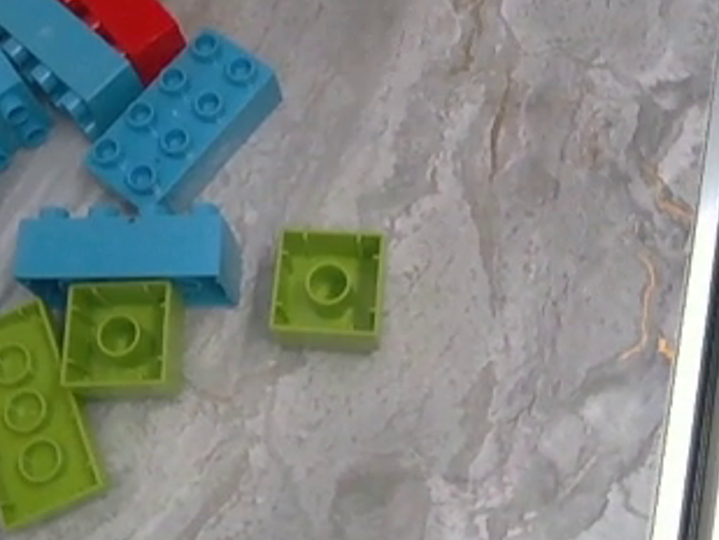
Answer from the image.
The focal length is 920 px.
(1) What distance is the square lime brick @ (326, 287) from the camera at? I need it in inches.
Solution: Approximately 10.9 in.
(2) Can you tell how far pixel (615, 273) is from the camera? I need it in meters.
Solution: Around 0.287 m.
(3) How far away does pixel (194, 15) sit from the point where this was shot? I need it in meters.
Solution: The depth is 0.329 m.
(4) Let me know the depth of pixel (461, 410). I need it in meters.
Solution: That's 0.276 m.
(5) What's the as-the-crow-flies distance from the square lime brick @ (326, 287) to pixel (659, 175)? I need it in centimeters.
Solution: 11.3 cm
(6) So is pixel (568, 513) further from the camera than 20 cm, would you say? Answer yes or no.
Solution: Yes.
